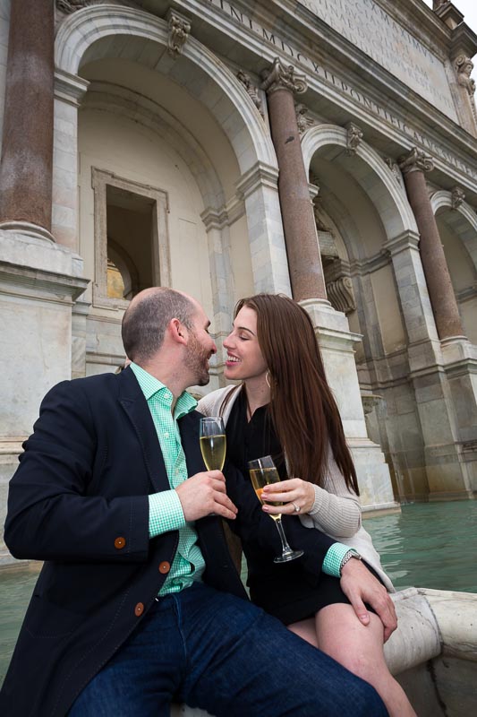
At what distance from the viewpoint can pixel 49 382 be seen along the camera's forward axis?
468 cm

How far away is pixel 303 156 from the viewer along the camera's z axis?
365 inches

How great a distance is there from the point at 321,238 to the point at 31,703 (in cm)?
1169

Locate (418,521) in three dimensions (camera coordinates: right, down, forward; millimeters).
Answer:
(2280, 2059, 6035)

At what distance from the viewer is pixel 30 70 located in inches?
220

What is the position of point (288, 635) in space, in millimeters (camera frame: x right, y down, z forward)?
(132, 729, 1253)

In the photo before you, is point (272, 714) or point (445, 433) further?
point (445, 433)

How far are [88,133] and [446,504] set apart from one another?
9219 mm

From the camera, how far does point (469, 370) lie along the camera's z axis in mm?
9945

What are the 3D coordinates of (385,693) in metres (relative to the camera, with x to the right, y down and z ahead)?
(0.35, 0.80, 1.14)

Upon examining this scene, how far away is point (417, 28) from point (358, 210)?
6768 mm

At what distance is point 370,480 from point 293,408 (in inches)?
235

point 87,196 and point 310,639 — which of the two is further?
point 87,196

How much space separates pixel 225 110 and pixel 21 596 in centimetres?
841

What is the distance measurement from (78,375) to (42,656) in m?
4.83

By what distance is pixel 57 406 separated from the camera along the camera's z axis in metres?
1.30

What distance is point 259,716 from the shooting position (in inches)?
43.9

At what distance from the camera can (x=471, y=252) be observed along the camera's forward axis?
1456cm

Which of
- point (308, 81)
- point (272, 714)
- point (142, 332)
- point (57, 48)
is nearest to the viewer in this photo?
point (272, 714)

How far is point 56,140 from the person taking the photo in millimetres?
6148

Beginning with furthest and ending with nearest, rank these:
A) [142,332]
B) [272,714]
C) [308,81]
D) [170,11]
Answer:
1. [308,81]
2. [170,11]
3. [142,332]
4. [272,714]

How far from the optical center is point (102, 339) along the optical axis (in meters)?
7.47

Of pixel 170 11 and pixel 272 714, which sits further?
pixel 170 11
